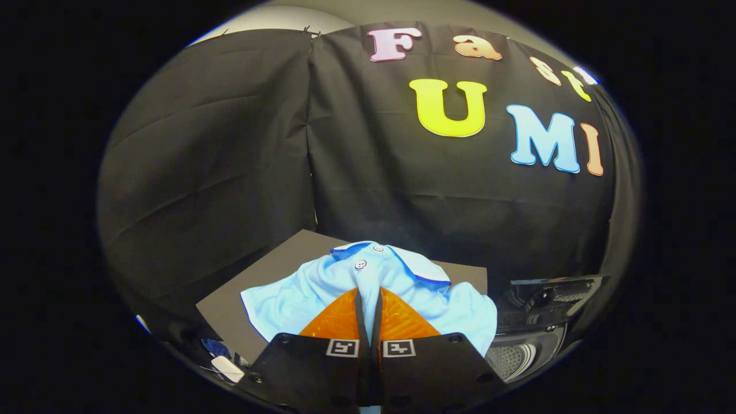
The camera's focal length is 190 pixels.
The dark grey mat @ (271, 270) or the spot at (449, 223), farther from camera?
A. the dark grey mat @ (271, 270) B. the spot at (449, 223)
B
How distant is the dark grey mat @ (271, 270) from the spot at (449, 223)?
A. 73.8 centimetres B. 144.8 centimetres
A
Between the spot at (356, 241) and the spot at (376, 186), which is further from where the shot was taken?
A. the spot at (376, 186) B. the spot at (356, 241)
B
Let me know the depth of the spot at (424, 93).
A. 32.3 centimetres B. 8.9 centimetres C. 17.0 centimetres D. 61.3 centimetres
D
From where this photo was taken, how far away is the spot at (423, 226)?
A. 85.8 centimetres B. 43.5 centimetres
A
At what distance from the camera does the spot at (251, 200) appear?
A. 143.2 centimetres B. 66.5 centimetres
B
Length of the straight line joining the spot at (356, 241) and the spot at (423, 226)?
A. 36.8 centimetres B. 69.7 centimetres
A
